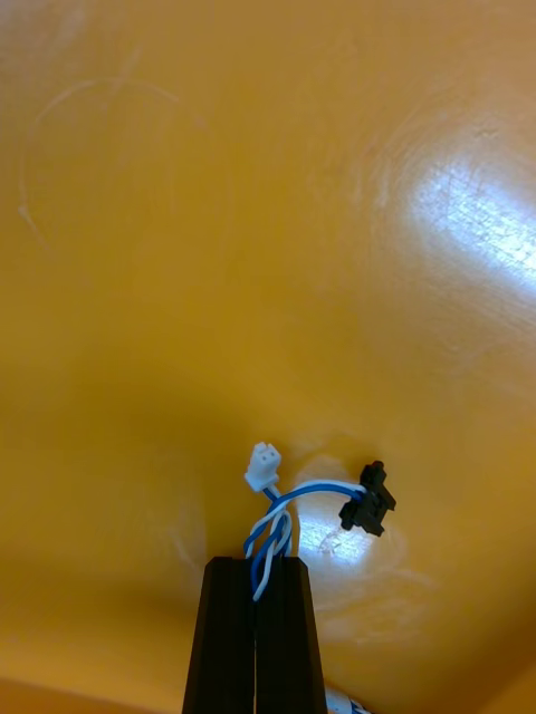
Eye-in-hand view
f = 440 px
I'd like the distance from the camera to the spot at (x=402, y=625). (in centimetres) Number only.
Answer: 11.8
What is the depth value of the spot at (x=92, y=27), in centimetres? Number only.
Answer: 6.2
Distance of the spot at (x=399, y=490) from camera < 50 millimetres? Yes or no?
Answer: No.
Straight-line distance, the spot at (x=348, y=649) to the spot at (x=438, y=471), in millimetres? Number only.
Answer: 63
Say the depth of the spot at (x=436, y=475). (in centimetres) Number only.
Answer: 9.7
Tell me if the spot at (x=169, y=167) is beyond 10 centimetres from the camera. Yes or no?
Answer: No.
